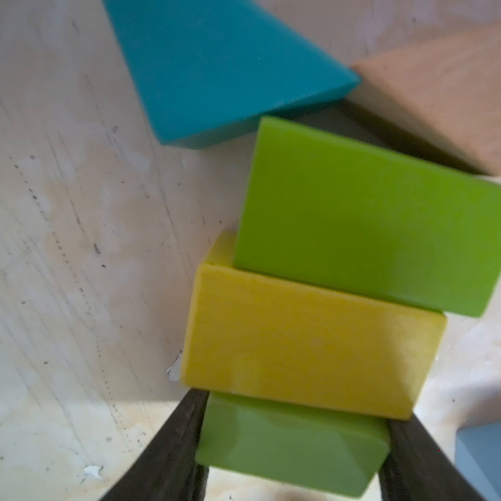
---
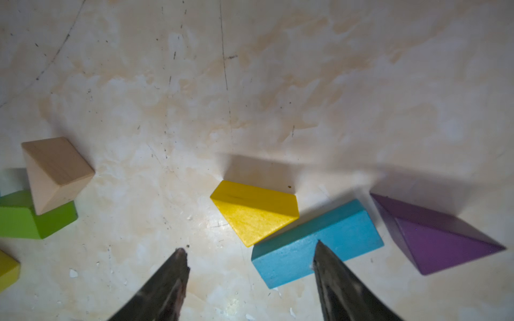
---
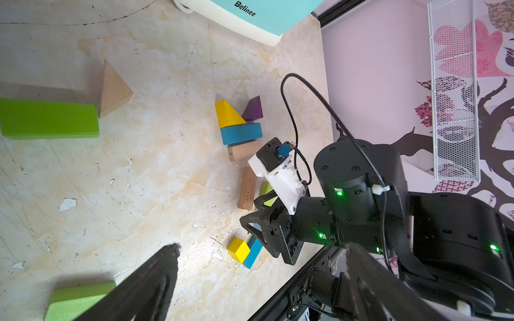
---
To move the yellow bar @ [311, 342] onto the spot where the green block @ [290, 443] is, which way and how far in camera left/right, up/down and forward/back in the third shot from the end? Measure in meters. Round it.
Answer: 0.00m to the left, then 0.03m down, then 0.01m forward.
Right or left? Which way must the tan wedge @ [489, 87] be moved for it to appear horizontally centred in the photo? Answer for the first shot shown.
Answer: Left.
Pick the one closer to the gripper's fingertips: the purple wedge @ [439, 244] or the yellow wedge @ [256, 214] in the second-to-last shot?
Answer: The yellow wedge.
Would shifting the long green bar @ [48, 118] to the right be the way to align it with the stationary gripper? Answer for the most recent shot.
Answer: Yes.
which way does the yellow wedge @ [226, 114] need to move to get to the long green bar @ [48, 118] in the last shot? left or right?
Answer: Left.
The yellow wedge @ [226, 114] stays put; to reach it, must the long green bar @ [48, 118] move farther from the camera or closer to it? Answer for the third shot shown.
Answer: Farther.
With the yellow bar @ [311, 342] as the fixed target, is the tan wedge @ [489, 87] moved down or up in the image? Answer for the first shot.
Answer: Down.
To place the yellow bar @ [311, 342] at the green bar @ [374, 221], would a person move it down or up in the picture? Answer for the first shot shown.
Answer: Up.
